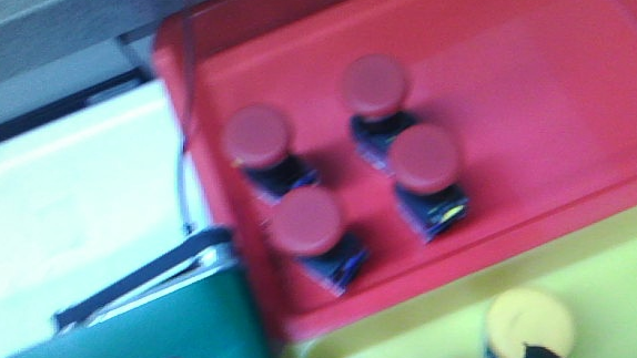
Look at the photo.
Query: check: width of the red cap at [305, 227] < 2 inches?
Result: Yes
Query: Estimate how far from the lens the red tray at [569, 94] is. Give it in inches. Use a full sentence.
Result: The camera sees the red tray at [569, 94] at a depth of 13.9 inches.
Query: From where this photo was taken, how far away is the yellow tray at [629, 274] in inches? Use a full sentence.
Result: The distance from the camera to the yellow tray at [629, 274] is 12.3 inches.
